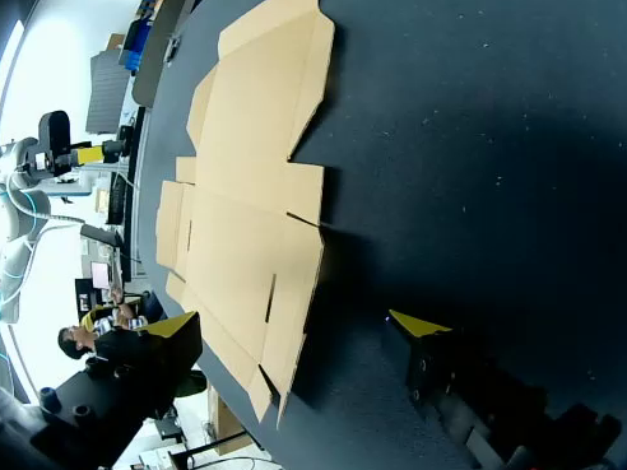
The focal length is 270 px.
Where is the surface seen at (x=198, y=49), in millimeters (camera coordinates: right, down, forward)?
(-207, -341, 372)

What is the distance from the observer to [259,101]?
22.1 cm

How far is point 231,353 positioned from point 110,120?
302.5 cm

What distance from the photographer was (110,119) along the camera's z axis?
203.7cm

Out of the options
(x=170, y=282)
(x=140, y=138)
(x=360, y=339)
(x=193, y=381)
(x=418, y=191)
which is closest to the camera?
(x=418, y=191)

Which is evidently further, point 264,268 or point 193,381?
point 193,381

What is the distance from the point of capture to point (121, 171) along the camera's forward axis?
3.602 ft

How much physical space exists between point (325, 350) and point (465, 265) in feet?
0.35

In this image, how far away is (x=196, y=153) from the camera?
0.33 m

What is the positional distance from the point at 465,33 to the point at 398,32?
4.4 centimetres

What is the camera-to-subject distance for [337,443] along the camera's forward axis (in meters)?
0.16

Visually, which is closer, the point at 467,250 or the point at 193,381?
the point at 467,250

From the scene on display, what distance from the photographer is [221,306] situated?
0.898ft

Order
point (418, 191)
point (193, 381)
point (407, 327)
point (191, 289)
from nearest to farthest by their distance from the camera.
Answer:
point (407, 327), point (418, 191), point (191, 289), point (193, 381)

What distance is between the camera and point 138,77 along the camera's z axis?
118.9 cm

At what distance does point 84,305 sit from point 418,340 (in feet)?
11.75

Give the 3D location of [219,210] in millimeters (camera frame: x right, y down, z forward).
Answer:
(-99, -25, 272)

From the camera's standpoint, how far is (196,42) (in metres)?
0.39

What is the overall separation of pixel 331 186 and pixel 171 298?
391 millimetres

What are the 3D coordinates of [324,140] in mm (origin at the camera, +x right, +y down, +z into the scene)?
(8, -61, 168)

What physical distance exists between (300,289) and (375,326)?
0.199 ft

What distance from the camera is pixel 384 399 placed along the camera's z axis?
0.14 m

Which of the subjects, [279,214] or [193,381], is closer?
[279,214]
